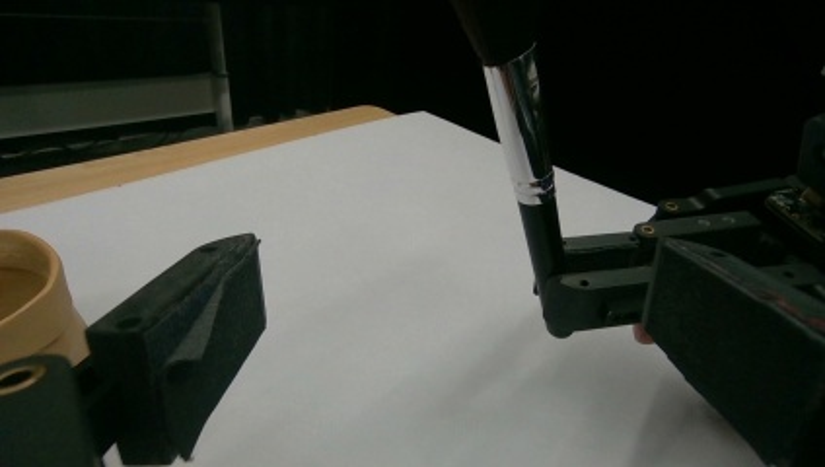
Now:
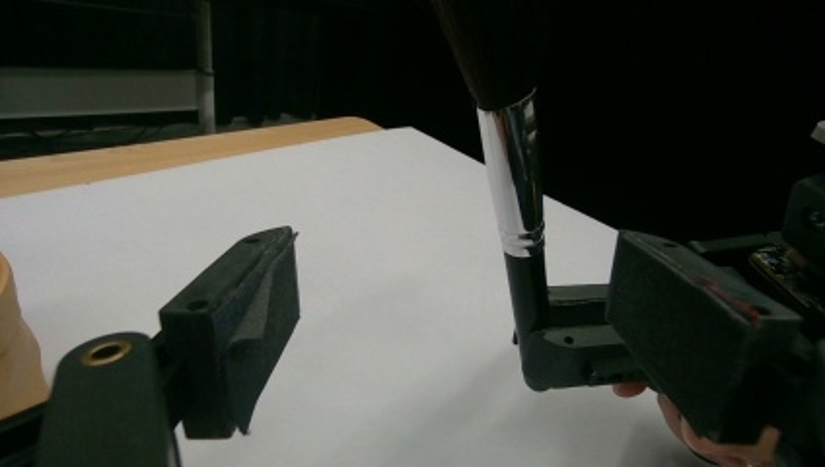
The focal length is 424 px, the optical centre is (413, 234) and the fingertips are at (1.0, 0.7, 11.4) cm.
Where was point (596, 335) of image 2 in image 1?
[611, 278]
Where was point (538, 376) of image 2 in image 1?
[556, 318]
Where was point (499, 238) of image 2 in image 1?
[513, 190]
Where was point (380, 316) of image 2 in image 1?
[399, 293]
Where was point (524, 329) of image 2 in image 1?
[542, 278]
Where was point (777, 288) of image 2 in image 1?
[793, 228]
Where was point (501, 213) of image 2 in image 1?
[511, 164]
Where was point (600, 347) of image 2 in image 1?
[615, 288]
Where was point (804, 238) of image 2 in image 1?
[819, 175]
